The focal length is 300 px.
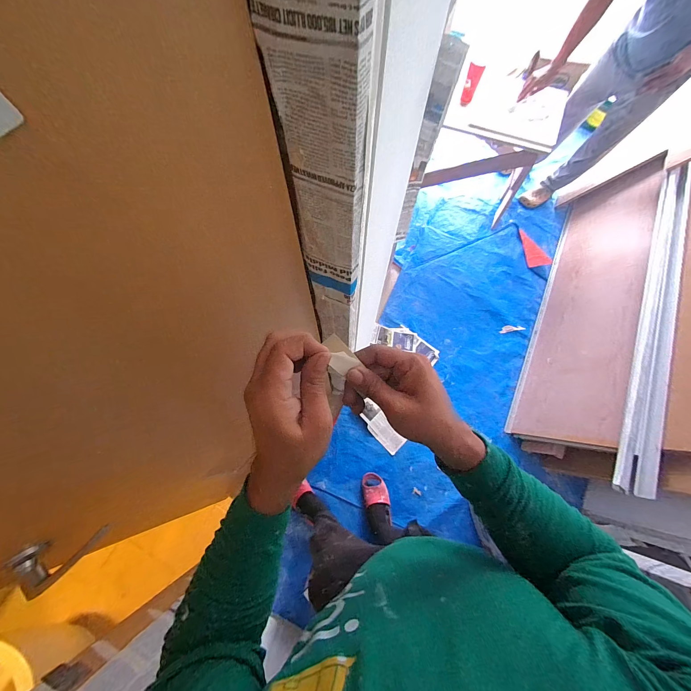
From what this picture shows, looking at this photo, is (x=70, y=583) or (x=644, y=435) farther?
(x=70, y=583)

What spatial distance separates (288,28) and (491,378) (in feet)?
5.360

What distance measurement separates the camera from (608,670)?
0.192 meters

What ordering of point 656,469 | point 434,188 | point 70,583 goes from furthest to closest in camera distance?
point 434,188 → point 70,583 → point 656,469

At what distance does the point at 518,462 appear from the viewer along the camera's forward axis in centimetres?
148.1

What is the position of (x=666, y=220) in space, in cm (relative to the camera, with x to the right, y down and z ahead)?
(144.4, -56.0, 136.2)

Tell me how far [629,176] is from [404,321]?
1.471 m

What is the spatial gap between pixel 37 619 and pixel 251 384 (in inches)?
82.54

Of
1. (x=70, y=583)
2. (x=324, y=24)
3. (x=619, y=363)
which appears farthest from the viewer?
(x=70, y=583)

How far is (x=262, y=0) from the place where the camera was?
8.07 inches

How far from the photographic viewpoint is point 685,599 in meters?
0.499

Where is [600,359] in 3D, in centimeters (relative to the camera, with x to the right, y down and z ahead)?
(105.2, 5.6, 125.1)

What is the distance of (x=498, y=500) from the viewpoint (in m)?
0.322

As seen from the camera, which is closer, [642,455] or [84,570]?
[642,455]

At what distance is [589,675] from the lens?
0.629 feet

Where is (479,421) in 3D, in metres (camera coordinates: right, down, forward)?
(0.673, 0.385, 1.528)

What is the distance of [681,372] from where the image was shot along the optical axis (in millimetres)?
1039

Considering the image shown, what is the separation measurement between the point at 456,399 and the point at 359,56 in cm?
156.0

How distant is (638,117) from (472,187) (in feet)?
2.603

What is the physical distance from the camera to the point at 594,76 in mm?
1528

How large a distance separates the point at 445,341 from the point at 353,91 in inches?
60.35

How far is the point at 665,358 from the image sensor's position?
110.1 cm
